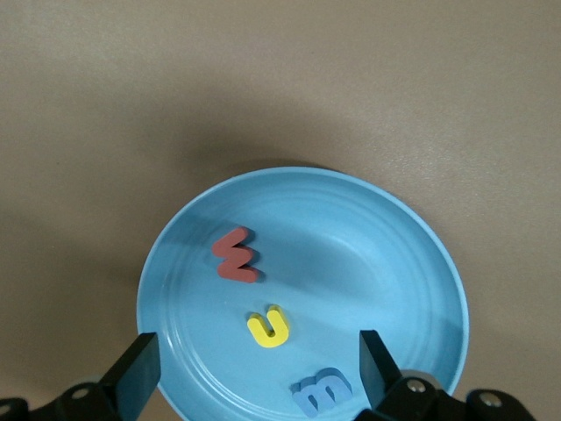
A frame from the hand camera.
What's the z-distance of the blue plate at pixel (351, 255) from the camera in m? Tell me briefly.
The range from the camera to the blue plate at pixel (351, 255) is 0.208 meters.

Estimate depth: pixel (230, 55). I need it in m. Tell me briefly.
The distance from the camera to pixel (230, 55) is 0.198 meters.

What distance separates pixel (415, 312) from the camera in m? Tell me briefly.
Seen from the camera, pixel (415, 312) lies at a depth of 0.207 meters.

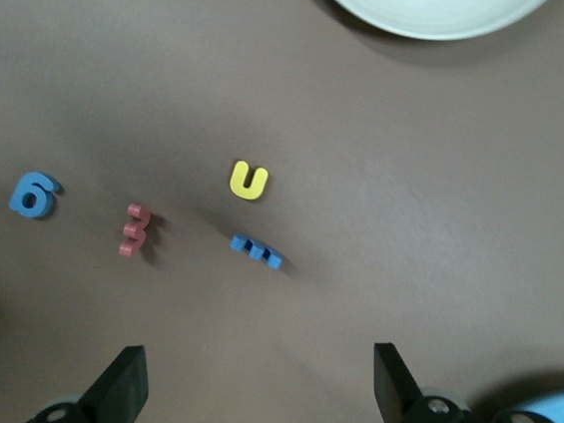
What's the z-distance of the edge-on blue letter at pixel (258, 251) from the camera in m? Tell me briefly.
The range from the camera to the edge-on blue letter at pixel (258, 251) is 0.259 meters.

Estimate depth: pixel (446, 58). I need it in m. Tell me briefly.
The distance from the camera to pixel (446, 58) is 0.269 meters.

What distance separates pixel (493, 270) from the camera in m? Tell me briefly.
Seen from the camera, pixel (493, 270) lies at a depth of 0.282 meters.

